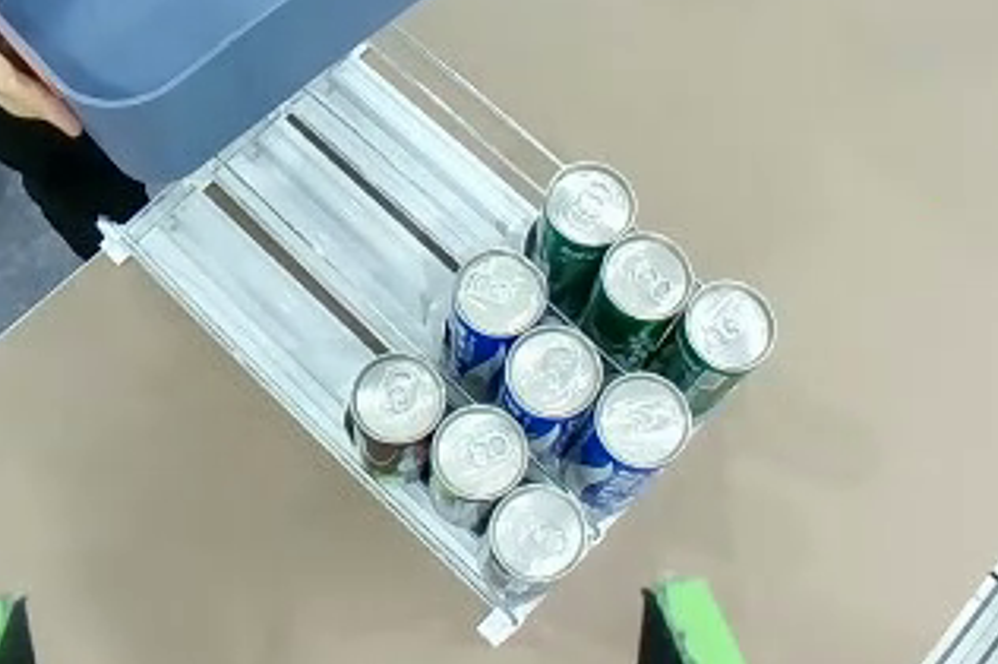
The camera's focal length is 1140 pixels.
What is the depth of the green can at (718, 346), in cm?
62.3
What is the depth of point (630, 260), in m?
0.613
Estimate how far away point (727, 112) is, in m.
0.800
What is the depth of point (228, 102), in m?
0.544
